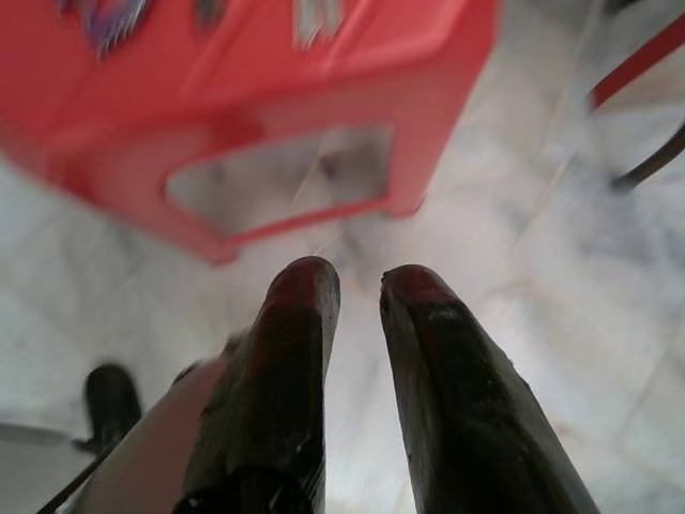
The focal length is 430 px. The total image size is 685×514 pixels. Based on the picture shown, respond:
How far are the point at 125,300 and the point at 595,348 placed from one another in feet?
2.315

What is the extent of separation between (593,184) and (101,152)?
2.201ft

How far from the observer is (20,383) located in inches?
24.77

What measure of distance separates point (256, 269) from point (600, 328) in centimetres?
52.7

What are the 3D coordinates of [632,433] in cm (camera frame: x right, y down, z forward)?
(44.2, 28.1, 64.2)

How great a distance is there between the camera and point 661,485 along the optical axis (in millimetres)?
642

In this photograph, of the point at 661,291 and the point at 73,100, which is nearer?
the point at 73,100

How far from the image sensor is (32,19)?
7.79 inches

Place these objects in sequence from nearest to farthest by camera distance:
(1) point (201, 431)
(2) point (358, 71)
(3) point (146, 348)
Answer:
(1) point (201, 431), (2) point (358, 71), (3) point (146, 348)

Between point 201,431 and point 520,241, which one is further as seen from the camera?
point 520,241

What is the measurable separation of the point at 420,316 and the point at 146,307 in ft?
2.100

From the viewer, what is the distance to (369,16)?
7.81 inches

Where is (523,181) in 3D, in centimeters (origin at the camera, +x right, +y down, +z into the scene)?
(27.8, -9.9, 64.6)

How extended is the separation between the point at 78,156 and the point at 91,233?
19.52 inches

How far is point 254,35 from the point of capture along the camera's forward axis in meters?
0.197

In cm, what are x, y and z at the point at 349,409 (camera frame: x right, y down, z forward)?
(1.5, 23.8, 62.8)

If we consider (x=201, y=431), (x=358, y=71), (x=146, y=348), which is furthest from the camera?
(x=146, y=348)

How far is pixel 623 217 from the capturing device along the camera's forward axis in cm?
64.9

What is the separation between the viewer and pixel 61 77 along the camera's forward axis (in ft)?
0.652

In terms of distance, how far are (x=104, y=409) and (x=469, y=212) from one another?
60.6cm

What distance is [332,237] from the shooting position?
639 millimetres

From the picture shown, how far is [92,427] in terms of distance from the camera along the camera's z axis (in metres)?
0.621

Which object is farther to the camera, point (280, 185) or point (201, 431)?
point (280, 185)
